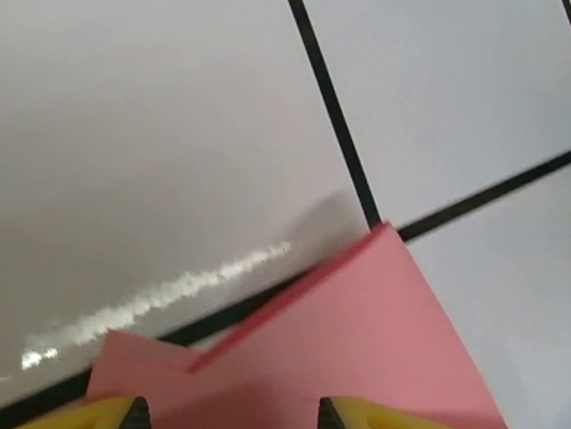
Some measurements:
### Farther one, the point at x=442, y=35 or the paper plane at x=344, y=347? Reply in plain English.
Between the point at x=442, y=35 and the paper plane at x=344, y=347, the object deeper in the scene is the point at x=442, y=35.

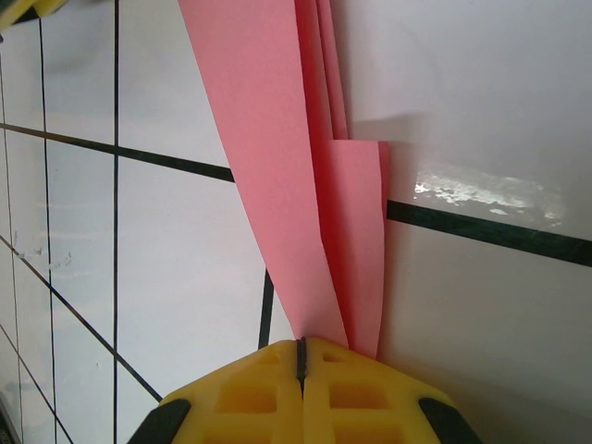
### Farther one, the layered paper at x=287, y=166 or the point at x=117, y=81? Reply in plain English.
Between the layered paper at x=287, y=166 and the point at x=117, y=81, the object deeper in the scene is the point at x=117, y=81.

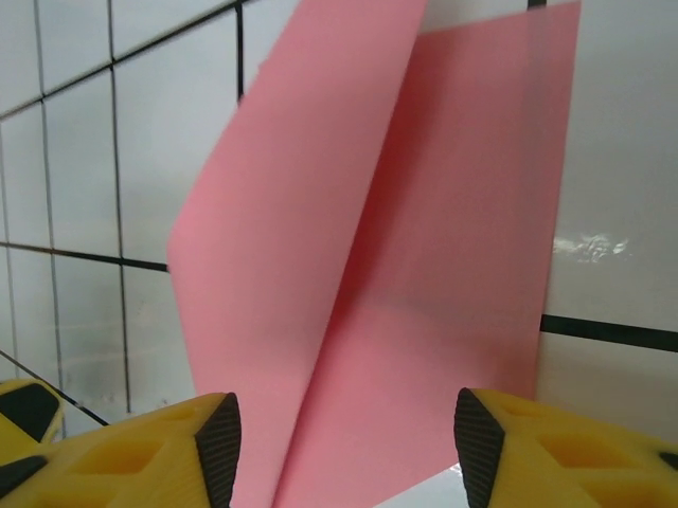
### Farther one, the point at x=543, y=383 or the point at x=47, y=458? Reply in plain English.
Between the point at x=543, y=383 and the point at x=47, y=458, the object deeper in the scene is the point at x=543, y=383.

